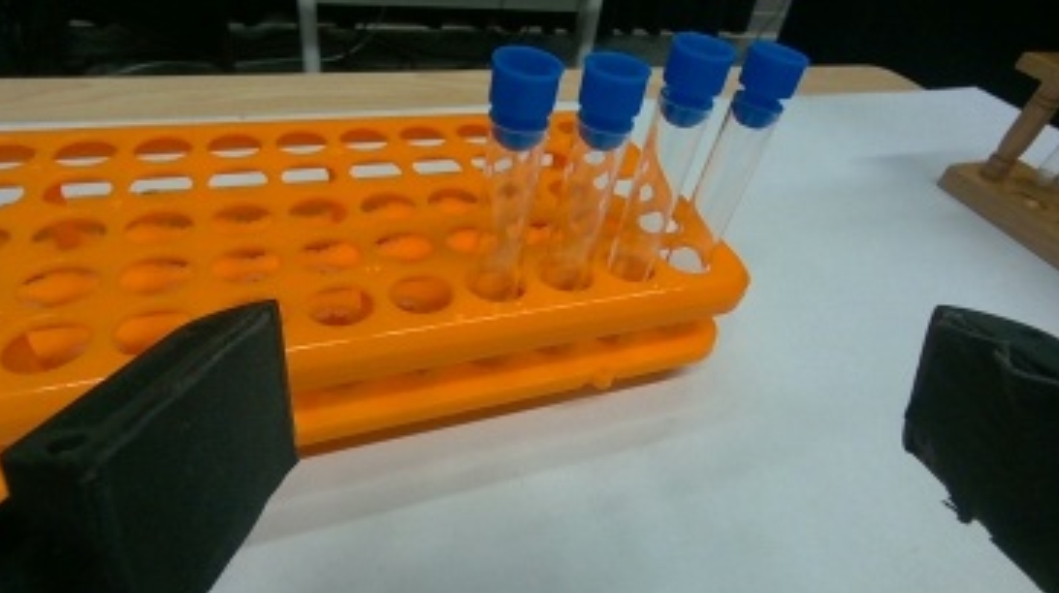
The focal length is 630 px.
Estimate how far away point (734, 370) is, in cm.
24.5
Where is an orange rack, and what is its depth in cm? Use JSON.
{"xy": [109, 231], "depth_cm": 18.0}
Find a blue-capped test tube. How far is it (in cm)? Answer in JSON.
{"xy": [612, 79], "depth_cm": 14.4}
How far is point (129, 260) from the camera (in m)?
0.173
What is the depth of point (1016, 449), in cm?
6.8
